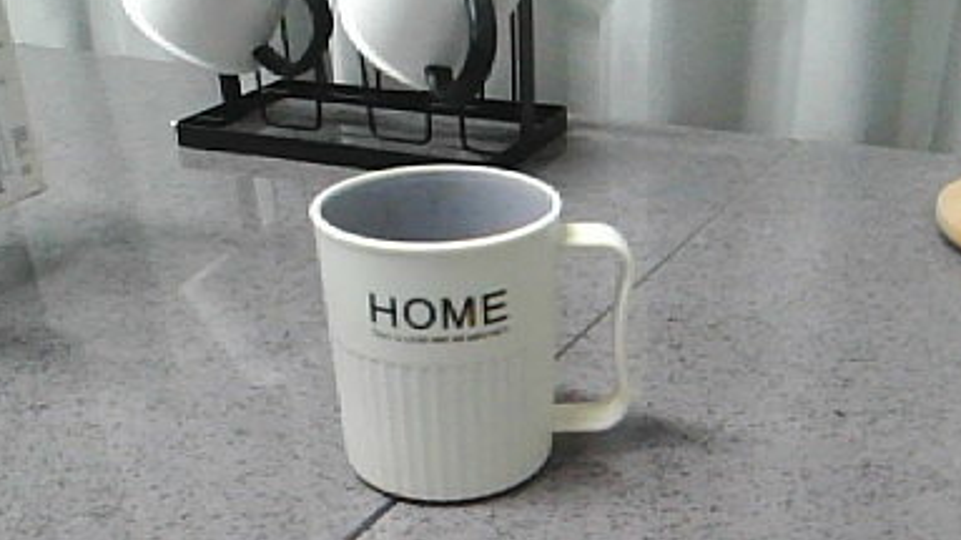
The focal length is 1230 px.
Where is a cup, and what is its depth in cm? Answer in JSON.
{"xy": [437, 254], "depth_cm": 37.5}
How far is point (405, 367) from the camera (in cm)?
39.7
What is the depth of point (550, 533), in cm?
41.0
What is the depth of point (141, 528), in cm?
41.9
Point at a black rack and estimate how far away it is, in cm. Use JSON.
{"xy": [327, 119], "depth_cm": 84.0}
